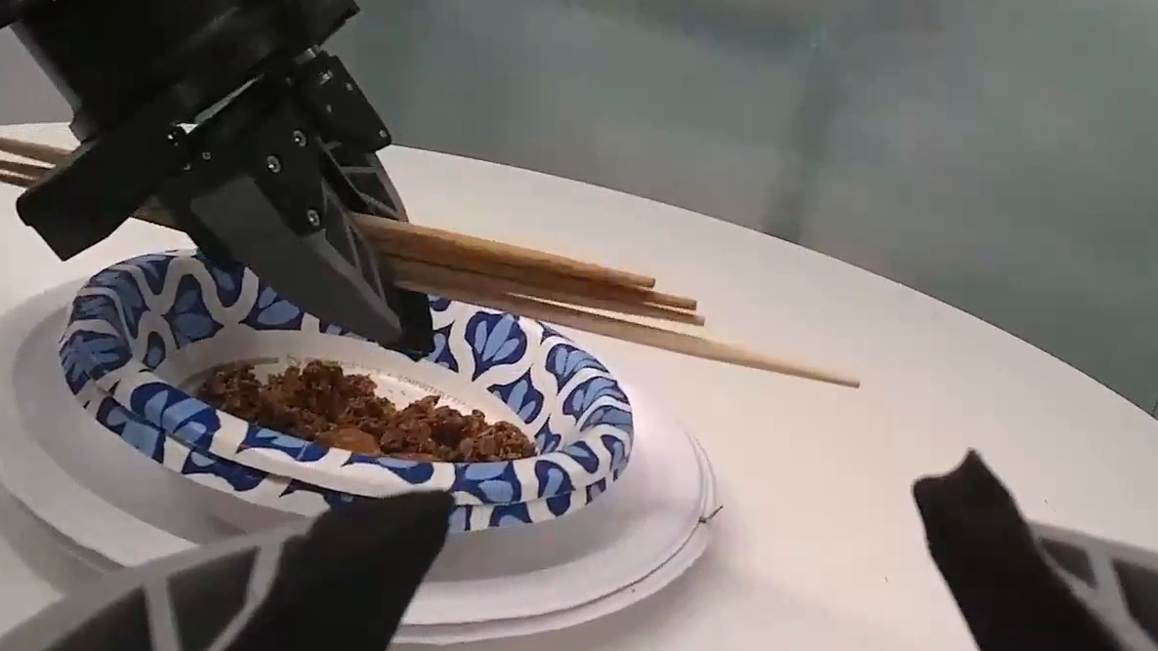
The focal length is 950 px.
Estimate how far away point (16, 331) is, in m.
0.31
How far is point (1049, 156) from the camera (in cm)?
95.2
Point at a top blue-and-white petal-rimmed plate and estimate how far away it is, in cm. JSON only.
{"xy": [153, 318], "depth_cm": 30.5}
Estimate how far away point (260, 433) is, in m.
0.23
